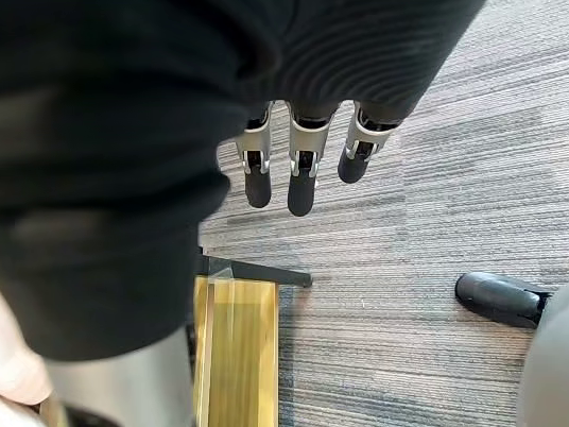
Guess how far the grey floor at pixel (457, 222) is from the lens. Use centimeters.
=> 52.3
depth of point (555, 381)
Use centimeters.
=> 16.6
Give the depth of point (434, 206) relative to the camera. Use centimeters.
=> 54.3
